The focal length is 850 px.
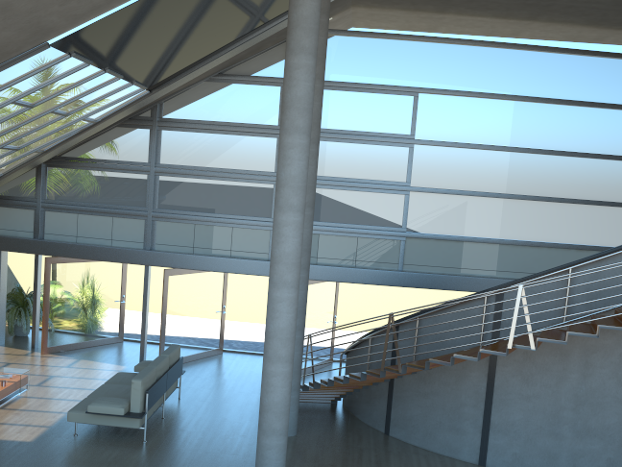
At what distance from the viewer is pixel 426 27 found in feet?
57.7

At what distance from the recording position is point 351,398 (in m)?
14.4

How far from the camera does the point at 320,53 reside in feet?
40.7

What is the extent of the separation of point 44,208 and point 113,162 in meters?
1.80

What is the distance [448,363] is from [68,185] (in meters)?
9.40

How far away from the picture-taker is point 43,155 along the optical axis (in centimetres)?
1618

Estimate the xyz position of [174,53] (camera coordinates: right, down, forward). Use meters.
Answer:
(-2.13, -2.79, 13.34)

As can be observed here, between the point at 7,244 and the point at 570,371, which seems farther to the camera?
the point at 7,244

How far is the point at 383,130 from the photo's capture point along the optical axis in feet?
53.9

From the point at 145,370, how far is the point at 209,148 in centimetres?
563

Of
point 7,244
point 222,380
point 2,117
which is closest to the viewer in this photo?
point 2,117

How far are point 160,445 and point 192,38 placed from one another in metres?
6.03

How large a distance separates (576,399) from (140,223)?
9111mm

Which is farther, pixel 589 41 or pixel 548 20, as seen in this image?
pixel 589 41

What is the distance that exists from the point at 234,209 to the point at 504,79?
18.8 feet

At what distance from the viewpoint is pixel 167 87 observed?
600 inches

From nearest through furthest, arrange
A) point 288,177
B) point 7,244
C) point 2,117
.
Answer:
point 288,177, point 2,117, point 7,244

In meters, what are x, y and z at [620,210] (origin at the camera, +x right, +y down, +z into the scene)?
(6.08, -0.43, 16.97)

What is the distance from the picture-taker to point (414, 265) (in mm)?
16602

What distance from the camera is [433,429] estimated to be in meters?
12.5

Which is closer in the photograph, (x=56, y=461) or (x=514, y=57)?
(x=56, y=461)

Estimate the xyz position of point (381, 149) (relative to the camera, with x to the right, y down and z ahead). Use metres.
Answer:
(1.35, -1.60, 16.46)

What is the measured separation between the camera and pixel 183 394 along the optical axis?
14.7m
